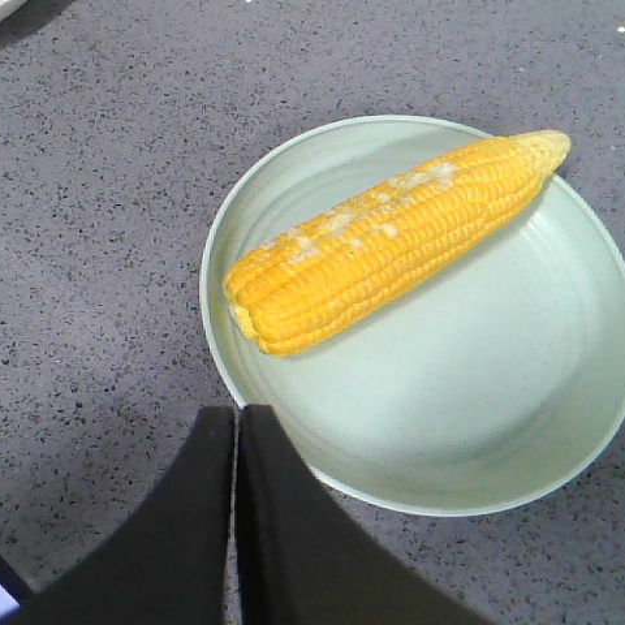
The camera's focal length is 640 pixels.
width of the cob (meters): 0.046
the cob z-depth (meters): 0.271
